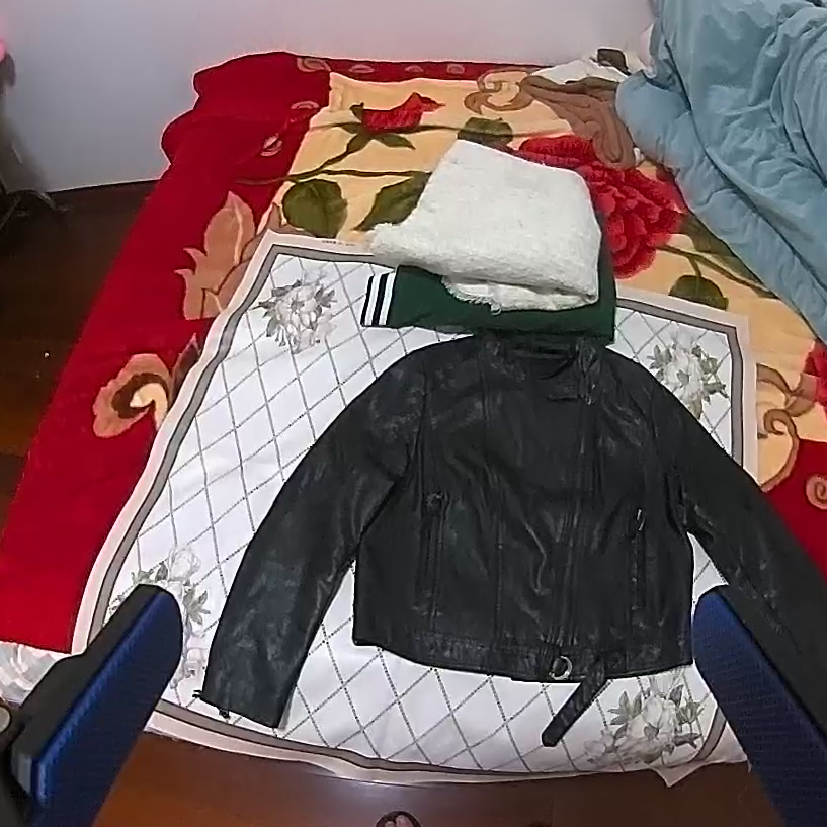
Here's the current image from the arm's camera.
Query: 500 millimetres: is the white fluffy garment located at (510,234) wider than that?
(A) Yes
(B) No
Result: (B) No
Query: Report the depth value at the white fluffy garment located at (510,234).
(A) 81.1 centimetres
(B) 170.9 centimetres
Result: (A) 81.1 centimetres
